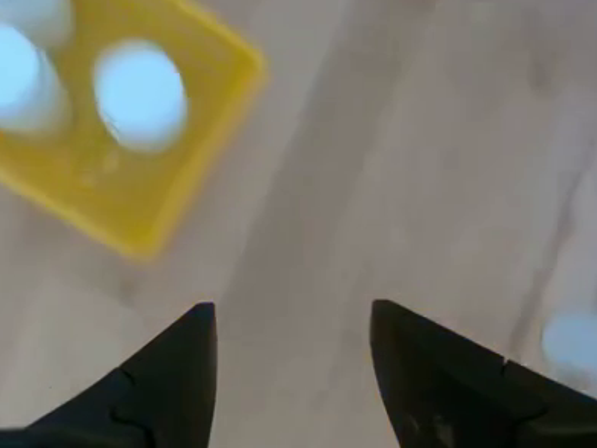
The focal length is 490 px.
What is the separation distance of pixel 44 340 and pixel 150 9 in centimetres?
18.3

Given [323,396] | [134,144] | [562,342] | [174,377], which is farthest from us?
[562,342]

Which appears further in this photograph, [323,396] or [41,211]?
[323,396]

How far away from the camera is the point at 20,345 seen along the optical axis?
0.833ft

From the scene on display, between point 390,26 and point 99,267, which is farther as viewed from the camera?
point 390,26

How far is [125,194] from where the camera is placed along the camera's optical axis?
26.2 cm

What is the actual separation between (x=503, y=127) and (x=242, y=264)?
19.4 cm

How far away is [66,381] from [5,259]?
0.076 m

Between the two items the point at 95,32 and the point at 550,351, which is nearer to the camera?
the point at 95,32

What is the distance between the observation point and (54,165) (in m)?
0.255

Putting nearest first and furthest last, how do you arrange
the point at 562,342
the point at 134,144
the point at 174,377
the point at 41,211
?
the point at 174,377 → the point at 134,144 → the point at 41,211 → the point at 562,342

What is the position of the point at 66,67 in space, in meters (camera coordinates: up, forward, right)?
(0.085, 0.256, -0.126)

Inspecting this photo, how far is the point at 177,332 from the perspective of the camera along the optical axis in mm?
87

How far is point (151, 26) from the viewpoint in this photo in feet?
0.774

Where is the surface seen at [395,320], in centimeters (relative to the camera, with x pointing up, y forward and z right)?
(-1.8, 9.5, 1.8)

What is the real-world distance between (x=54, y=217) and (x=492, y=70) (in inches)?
11.33

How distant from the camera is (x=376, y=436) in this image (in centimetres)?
31.5

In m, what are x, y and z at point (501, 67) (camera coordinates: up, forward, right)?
(0.102, 0.338, 0.131)

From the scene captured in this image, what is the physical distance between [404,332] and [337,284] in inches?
8.60

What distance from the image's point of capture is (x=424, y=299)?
1.062 ft

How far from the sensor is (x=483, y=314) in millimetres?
336

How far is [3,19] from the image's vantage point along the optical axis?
19.3cm

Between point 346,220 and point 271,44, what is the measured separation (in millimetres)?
114
